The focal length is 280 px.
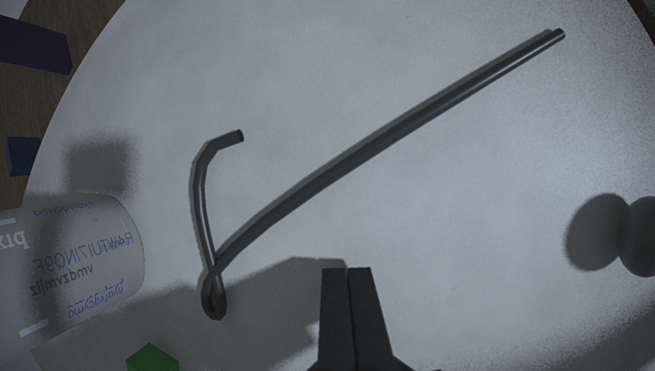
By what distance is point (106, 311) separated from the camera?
0.15m

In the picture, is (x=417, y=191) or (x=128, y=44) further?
(x=128, y=44)

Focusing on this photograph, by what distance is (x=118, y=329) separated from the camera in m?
0.15

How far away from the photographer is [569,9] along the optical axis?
0.09 metres

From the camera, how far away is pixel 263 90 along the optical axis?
116 mm

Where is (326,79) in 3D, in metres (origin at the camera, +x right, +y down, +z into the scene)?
(0.000, -0.044, 0.111)

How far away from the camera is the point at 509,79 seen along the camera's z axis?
97 mm

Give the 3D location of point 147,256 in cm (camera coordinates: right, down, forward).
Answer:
(-10.4, 4.1, 13.6)

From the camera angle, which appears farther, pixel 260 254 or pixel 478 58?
pixel 260 254

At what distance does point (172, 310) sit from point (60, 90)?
2402mm

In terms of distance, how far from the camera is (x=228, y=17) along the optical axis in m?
0.12

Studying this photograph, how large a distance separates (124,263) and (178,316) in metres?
0.04

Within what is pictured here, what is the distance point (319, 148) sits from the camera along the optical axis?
114 mm

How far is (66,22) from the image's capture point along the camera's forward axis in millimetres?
1322

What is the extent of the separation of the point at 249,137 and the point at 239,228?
4.1 cm

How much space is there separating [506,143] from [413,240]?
5.7cm

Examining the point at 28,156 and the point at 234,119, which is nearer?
the point at 234,119
